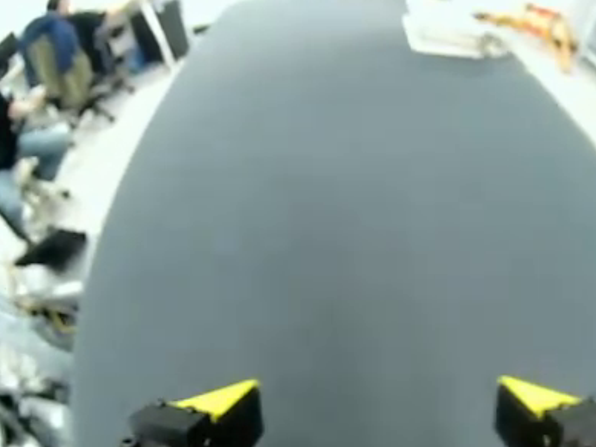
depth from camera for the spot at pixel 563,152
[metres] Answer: 0.334m.
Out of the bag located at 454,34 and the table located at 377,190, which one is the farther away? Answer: The bag.
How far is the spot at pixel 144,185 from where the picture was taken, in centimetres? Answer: 37.7cm.
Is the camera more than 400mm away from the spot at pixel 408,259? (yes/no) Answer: No.
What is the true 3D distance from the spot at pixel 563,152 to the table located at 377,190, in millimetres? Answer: 286mm.
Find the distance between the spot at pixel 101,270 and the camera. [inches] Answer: 12.4in.
